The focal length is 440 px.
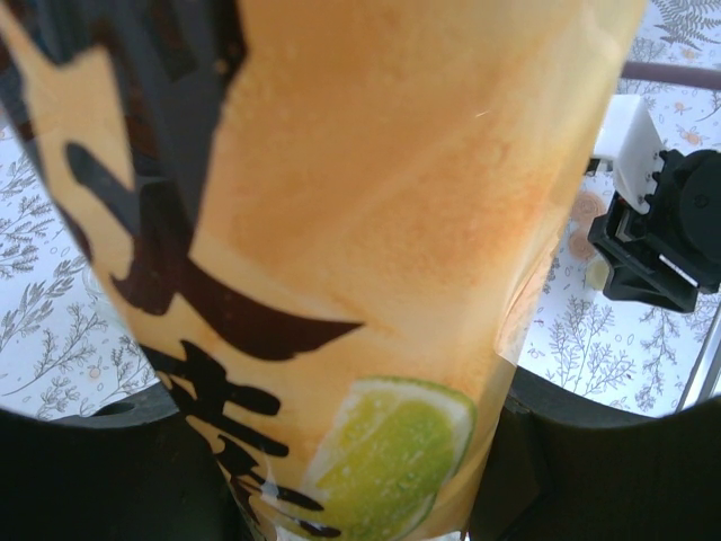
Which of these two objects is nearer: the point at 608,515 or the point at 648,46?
the point at 608,515

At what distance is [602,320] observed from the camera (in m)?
0.410

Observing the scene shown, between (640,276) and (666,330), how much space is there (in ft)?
0.367

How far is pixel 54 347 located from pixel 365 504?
16.40 inches

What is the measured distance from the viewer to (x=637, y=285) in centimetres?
35.0

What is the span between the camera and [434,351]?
6.1 centimetres

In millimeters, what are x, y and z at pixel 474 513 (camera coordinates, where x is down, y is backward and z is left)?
(52, -94, -25)

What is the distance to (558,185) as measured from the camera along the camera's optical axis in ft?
0.176

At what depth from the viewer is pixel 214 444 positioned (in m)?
0.077

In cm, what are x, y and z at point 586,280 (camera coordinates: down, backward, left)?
(0.8, -42.2, -22.1)

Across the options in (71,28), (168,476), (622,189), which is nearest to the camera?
(71,28)

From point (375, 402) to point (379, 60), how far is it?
0.045m

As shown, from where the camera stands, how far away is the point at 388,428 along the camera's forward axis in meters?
0.067

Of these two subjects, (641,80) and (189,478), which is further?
(641,80)

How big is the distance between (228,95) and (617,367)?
0.445m

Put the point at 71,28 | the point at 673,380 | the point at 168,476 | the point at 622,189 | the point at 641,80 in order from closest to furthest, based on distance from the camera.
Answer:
the point at 71,28 < the point at 168,476 < the point at 622,189 < the point at 673,380 < the point at 641,80

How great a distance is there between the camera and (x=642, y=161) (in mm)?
290

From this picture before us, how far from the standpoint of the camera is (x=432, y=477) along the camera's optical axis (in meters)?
0.075

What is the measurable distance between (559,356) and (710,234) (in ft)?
0.665

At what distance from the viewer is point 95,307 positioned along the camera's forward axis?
403 mm

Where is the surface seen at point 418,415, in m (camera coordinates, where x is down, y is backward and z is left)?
(0.022, -0.066, -0.009)

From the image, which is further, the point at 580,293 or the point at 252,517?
the point at 580,293
